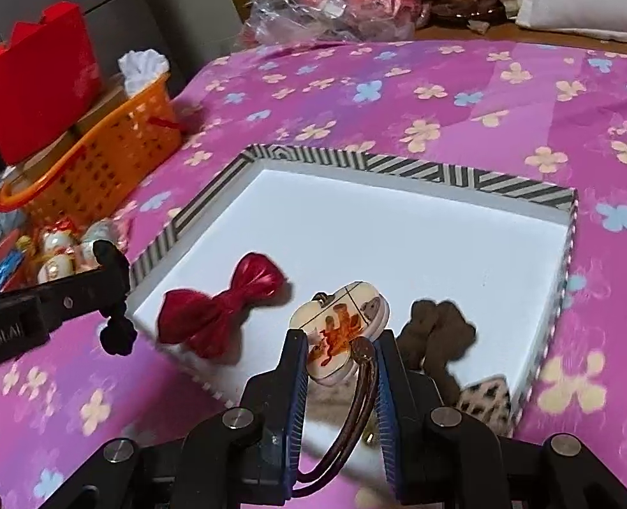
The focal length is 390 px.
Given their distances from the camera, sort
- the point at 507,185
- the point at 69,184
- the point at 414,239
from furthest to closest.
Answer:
the point at 69,184
the point at 414,239
the point at 507,185

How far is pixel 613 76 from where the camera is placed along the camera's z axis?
1.150ft

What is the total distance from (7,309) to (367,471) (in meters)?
0.19

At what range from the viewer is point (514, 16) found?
0.64 m

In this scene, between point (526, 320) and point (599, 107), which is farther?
point (599, 107)

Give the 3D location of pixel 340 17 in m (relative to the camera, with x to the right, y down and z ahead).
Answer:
(0.056, -0.544, 0.785)

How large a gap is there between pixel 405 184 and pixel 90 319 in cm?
34.3

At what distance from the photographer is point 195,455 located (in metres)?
0.07

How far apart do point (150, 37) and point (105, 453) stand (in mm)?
1492

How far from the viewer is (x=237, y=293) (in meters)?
0.29

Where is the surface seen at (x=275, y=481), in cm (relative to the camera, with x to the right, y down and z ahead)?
(-0.8, 4.3, 6.6)

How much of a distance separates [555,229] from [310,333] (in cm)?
22.4

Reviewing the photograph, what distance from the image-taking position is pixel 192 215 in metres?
0.38

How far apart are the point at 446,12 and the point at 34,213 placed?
0.84m

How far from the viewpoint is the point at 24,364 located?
0.36 m

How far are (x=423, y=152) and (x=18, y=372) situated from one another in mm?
511

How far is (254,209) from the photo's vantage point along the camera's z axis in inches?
15.32

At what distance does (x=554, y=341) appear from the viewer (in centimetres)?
20.4

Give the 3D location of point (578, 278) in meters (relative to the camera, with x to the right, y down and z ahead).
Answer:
(0.179, 0.018, 0.224)

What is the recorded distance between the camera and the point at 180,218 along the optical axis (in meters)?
0.37

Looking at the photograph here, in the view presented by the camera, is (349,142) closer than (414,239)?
No

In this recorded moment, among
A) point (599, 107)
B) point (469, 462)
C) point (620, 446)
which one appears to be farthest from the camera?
point (599, 107)

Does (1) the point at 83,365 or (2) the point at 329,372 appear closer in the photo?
(2) the point at 329,372
